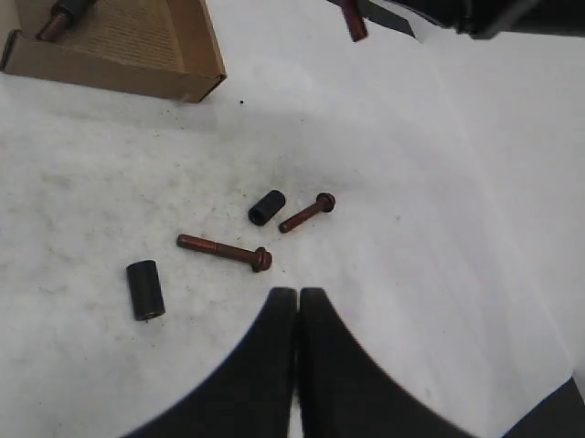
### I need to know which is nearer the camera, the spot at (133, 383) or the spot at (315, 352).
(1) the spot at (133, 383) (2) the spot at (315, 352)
2

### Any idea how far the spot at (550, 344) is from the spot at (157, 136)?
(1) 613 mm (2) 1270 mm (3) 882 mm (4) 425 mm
1

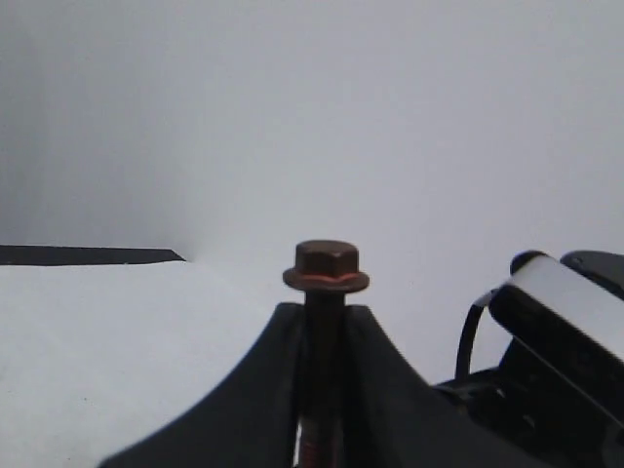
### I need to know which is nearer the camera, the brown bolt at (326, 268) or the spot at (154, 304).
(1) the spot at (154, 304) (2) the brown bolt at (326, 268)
2

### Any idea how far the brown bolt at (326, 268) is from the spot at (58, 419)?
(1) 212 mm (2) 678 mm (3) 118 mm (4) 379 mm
4

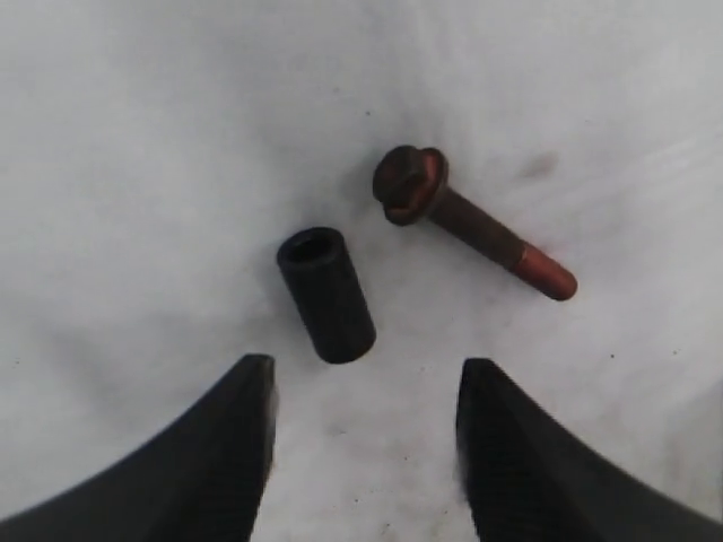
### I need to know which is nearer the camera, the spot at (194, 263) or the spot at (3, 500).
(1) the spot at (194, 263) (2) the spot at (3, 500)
1

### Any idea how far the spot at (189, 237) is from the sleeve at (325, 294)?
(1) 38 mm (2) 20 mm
1

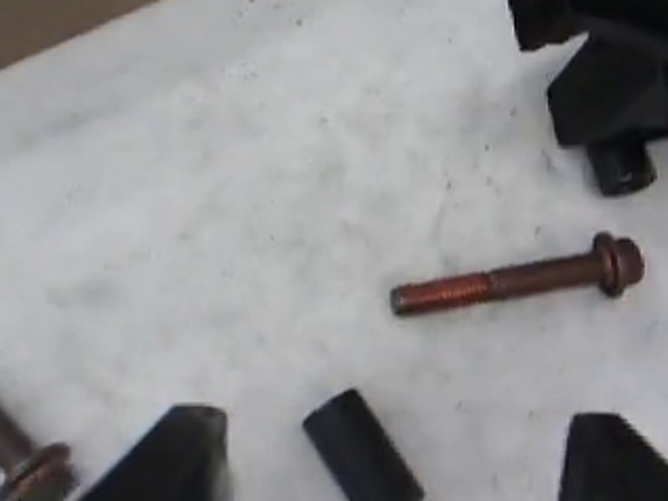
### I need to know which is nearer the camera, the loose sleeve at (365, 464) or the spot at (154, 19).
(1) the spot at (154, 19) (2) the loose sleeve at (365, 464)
2

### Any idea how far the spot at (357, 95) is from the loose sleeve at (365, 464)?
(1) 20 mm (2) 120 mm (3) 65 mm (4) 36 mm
2

